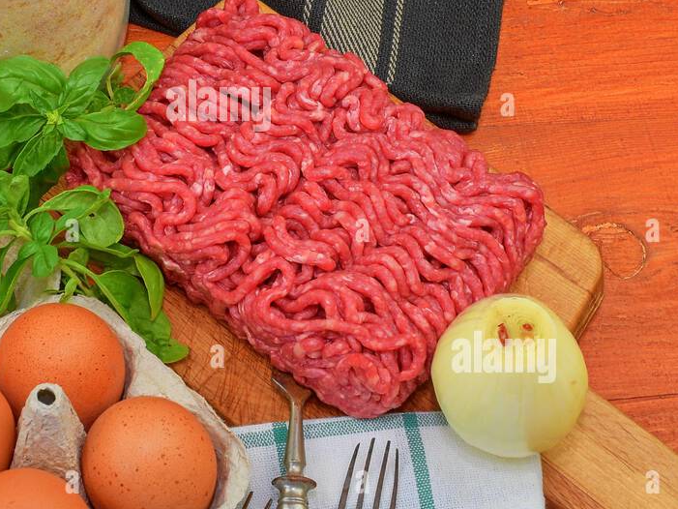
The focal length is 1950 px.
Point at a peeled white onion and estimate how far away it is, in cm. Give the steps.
Position in the image: (509, 375)
Endpoints: (478, 302), (542, 451)
Size in the image = sqrt((542 - 478)**2 + (451 - 302)**2) = 162 px
Physical size ~ 5.4 cm
Depth = focal length * physical size / size in the image = 1950 * 5.4 / 162 = 65.0 cm
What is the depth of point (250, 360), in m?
0.702
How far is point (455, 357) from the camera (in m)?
0.655
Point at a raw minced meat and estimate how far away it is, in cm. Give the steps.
Position in the image: (315, 208)
Endpoints: (154, 91), (458, 311)
Size in the image = sqrt((458 - 154)**2 + (311 - 91)**2) = 375 px
Physical size ~ 13.5 cm
Depth = focal length * physical size / size in the image = 1950 * 13.5 / 375 = 70.2 cm
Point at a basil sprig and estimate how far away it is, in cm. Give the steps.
Position in the image: (35, 165)
Endpoints: (20, 55), (163, 362)
Size in the image = sqrt((163 - 20)**2 + (362 - 55)**2) = 339 px
Physical size ~ 11.9 cm
Depth = focal length * physical size / size in the image = 1950 * 11.9 / 339 = 68.5 cm
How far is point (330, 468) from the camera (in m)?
0.669
